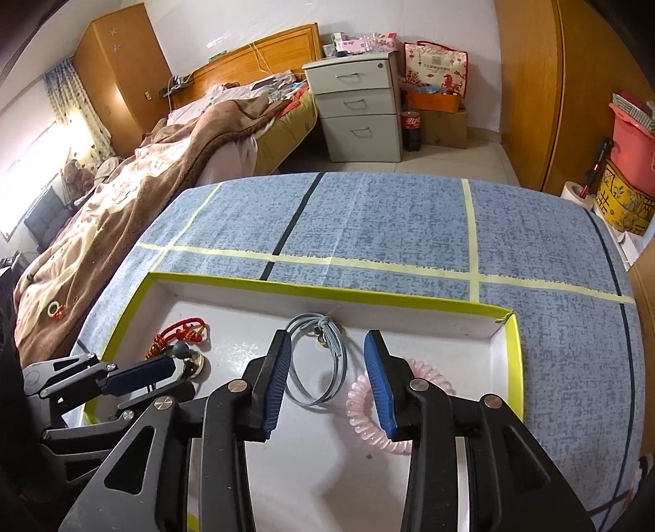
(1) Give the depth of point column 459, row 107 relative to the camera.
Solution: 40 inches
(2) Give the depth of point column 443, row 260 relative to the camera.
Solution: 7 inches
(3) Give the depth of point column 123, row 375 relative to the camera.
Solution: 5 inches
(4) Give the depth of point column 409, row 317 relative to the camera.
Solution: 5 inches
